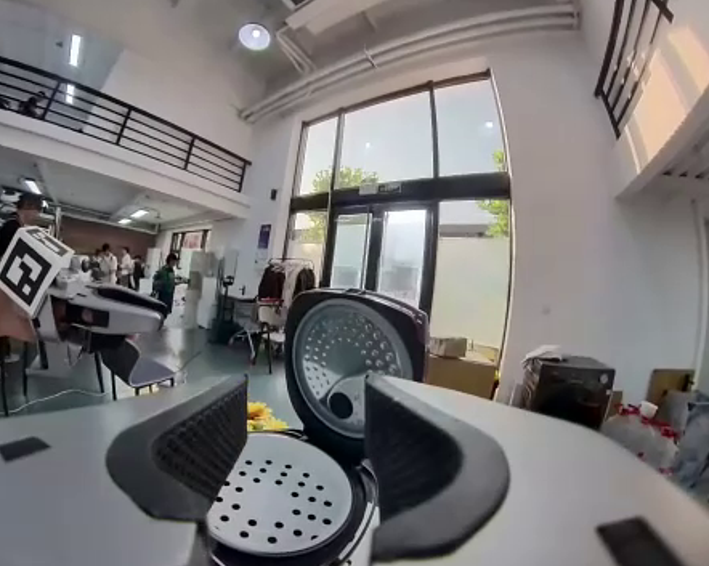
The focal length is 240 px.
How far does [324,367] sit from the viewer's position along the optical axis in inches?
16.82

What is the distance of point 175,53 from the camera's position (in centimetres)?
267.3

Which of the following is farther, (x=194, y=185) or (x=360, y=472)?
(x=194, y=185)

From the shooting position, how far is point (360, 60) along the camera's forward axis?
3.032 meters

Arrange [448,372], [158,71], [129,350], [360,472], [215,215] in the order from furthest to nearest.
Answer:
[215,215] → [158,71] → [448,372] → [129,350] → [360,472]

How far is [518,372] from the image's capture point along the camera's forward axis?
7.793 ft

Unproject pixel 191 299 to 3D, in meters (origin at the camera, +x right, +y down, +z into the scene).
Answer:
(-3.609, 0.430, 4.668)

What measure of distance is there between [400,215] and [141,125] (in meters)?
4.567

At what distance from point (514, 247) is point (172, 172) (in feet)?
16.301

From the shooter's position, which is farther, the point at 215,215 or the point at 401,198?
the point at 215,215

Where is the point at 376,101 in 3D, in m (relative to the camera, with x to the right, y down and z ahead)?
(0.505, -3.143, 3.652)

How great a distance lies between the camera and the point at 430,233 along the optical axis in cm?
316.7

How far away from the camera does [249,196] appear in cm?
448.9

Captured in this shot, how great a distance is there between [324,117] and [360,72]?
45.56 inches

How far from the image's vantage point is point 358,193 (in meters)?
3.662

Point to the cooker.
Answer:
[278,501]

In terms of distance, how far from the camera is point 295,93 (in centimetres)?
371.8

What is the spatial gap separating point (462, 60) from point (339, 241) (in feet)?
11.096
